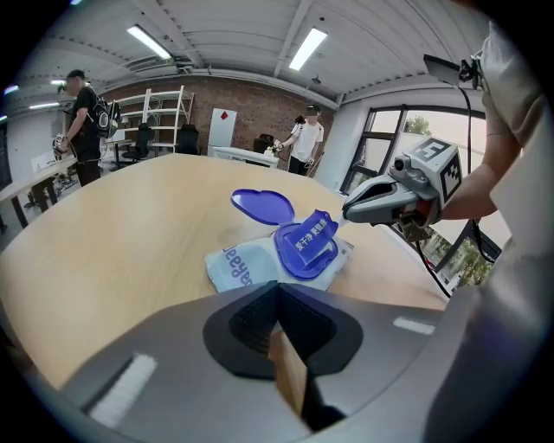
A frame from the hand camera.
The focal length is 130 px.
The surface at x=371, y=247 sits 29.2cm from the camera.
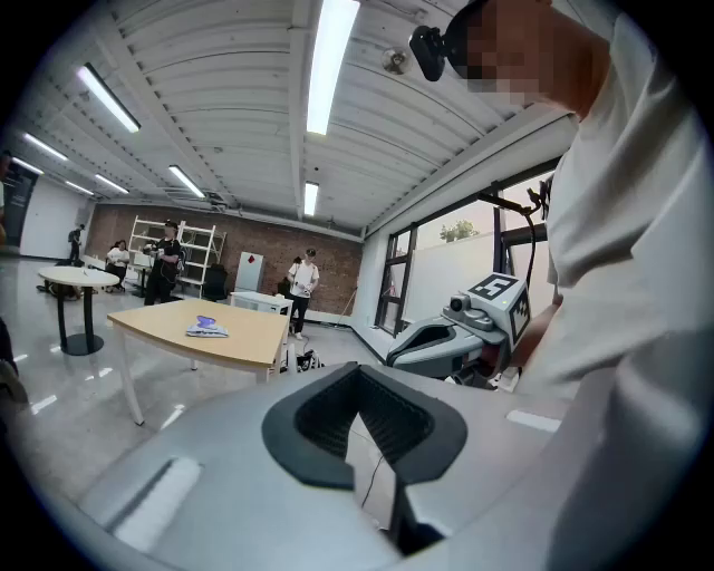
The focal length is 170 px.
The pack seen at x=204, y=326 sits 70.2cm from the camera.
